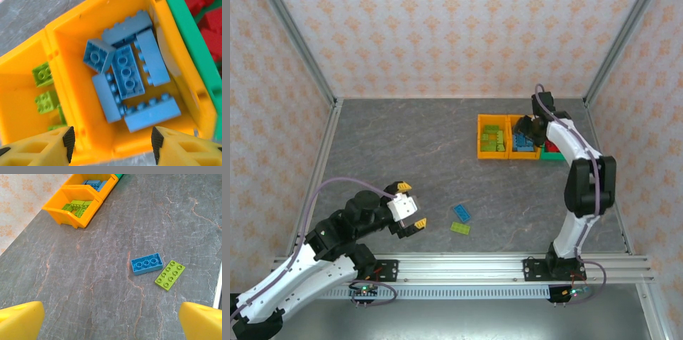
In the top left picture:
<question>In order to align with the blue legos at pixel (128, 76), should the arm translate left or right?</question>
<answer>The answer is right.</answer>
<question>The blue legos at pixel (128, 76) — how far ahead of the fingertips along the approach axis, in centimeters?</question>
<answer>That'd be 9.3 centimeters.</answer>
